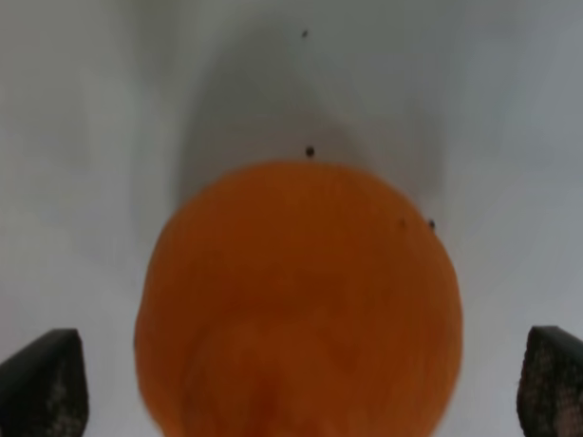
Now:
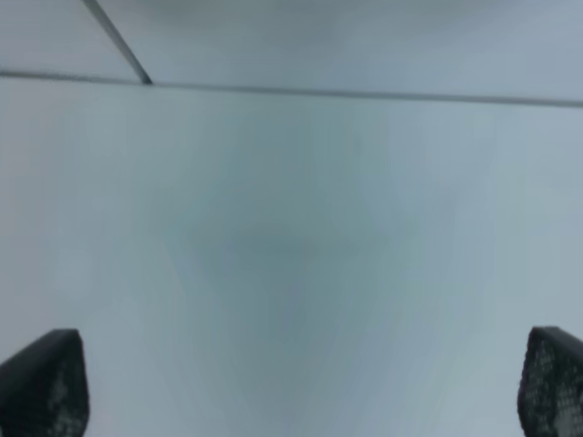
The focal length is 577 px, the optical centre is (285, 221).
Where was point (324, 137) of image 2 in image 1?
out of view
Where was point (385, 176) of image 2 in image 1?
out of view
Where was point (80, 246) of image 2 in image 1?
out of view
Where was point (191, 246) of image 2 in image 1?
out of view
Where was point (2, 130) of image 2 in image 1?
out of view
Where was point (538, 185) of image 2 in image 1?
out of view
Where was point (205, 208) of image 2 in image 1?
out of view
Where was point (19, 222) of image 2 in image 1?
out of view
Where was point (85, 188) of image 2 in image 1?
out of view
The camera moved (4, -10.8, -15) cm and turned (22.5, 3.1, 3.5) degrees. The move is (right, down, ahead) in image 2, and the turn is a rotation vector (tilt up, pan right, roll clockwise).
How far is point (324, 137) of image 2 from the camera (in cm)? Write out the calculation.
In image 1: out of view, so can't triangulate
Depth by eye: about 33.2 cm
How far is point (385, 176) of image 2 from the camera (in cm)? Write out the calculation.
In image 1: out of view, so can't triangulate
Depth by eye: about 32.9 cm
